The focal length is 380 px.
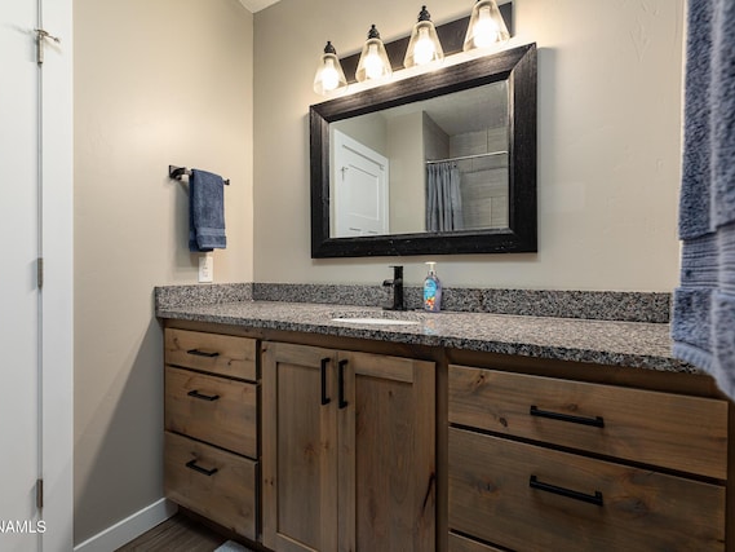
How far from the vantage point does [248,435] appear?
51.4 inches

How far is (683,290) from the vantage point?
448 millimetres

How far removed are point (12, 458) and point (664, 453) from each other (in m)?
1.76

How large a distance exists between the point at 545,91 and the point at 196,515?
213 centimetres

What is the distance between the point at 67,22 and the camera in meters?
1.27

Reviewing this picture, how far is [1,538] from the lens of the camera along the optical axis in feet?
3.73

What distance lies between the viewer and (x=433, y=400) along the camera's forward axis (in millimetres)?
990

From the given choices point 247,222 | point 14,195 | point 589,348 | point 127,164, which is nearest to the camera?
point 589,348

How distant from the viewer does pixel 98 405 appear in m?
1.37

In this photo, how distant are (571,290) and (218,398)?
1.30 m

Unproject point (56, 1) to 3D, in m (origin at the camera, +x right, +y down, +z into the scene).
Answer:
(-1.04, -0.92, 1.23)

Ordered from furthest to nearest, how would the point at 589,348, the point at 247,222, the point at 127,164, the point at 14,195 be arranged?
the point at 247,222
the point at 127,164
the point at 14,195
the point at 589,348

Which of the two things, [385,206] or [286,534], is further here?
[385,206]

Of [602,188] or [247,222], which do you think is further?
[247,222]

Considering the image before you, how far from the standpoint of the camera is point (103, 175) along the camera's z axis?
1.38 m

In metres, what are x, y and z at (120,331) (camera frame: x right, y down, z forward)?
(-0.95, 0.21, 1.43)

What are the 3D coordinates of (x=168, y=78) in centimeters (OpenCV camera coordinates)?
(-86, -85, 160)

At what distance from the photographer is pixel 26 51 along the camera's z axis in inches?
46.4

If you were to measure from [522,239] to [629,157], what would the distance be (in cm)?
39

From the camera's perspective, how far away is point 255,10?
1.99 metres

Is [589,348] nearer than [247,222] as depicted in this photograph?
Yes

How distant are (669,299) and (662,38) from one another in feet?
2.57

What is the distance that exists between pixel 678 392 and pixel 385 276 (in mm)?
1076
